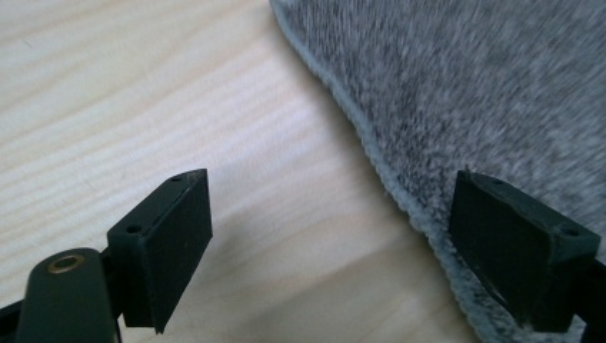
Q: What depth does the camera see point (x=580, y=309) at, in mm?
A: 63 millimetres
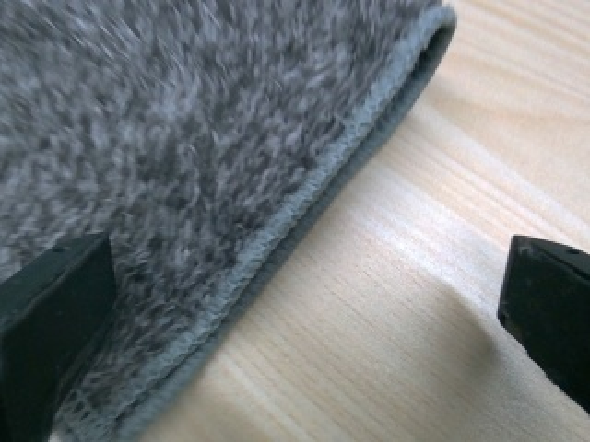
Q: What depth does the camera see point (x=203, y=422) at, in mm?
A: 93 millimetres
